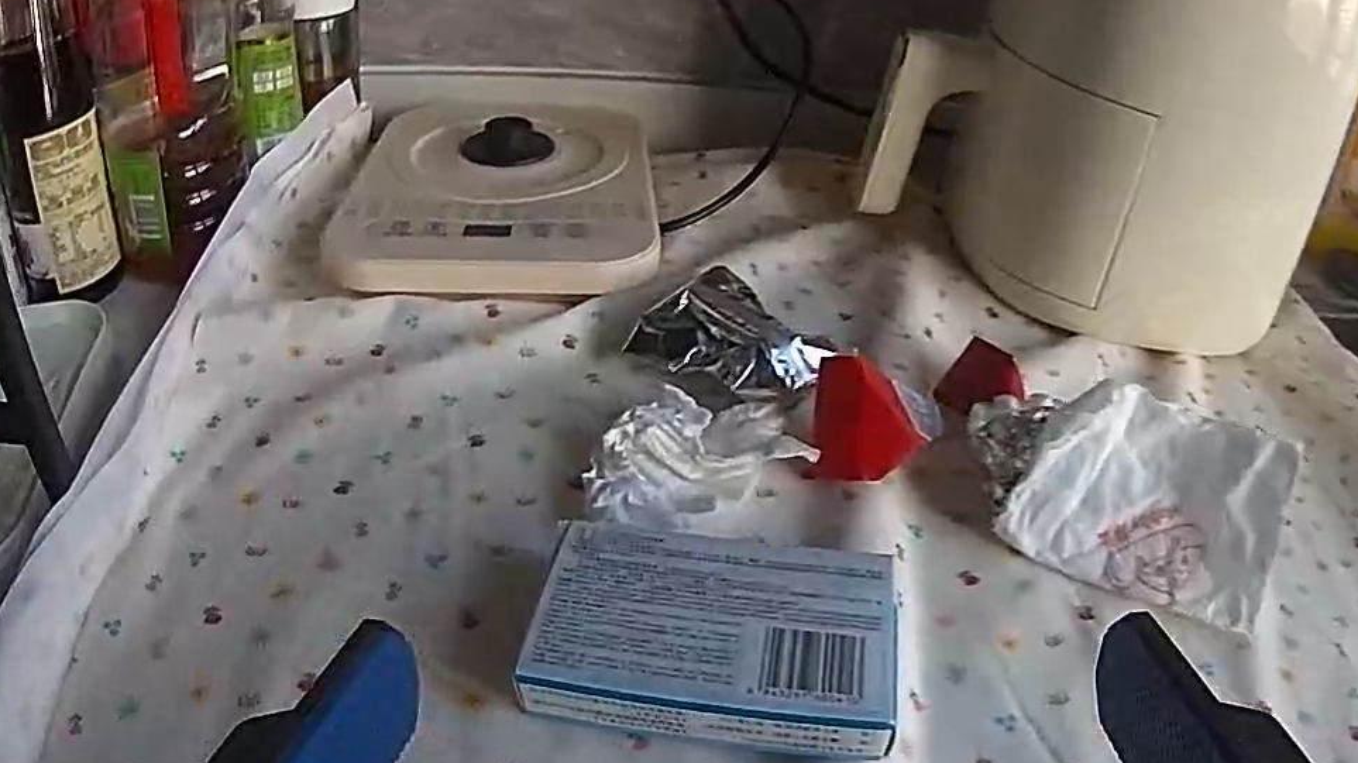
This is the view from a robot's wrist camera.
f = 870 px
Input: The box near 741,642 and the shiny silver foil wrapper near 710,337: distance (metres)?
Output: 0.166 m
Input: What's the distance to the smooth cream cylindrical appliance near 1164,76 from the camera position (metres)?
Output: 0.358 m
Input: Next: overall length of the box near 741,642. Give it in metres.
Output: 0.102 m
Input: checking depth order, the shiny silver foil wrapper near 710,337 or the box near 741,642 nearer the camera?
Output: the box
